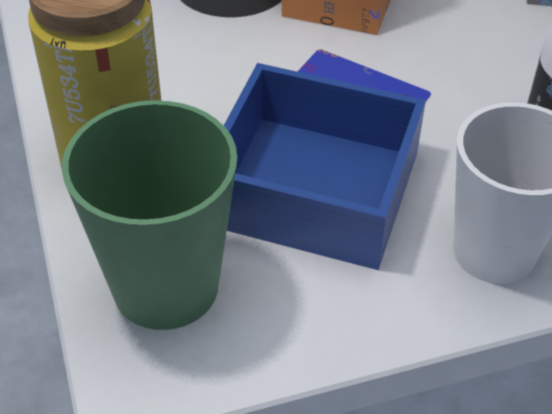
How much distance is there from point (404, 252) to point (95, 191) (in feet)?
0.58

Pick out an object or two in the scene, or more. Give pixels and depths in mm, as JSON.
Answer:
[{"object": "tray", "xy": [323, 159], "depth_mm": 590}]

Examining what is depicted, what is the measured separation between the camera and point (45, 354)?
1.25 meters

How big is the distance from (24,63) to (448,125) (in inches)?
11.19

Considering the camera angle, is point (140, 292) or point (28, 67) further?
point (28, 67)

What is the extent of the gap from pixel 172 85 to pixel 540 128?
0.25 metres

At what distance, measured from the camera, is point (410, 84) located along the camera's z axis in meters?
0.64

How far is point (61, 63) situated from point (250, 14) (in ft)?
0.73

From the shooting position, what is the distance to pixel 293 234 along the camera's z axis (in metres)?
0.54

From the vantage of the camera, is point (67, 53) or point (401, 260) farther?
point (401, 260)

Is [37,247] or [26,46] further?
[37,247]

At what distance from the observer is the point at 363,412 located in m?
1.20

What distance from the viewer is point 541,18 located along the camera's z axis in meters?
0.69

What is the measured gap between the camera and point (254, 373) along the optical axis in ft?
1.62

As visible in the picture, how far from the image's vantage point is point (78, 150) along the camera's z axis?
1.530 feet

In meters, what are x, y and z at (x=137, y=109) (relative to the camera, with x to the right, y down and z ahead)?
(-0.069, -0.048, 0.481)

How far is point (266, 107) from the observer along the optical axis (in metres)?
0.60

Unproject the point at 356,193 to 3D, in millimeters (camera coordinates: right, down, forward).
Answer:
(47, -8, 572)
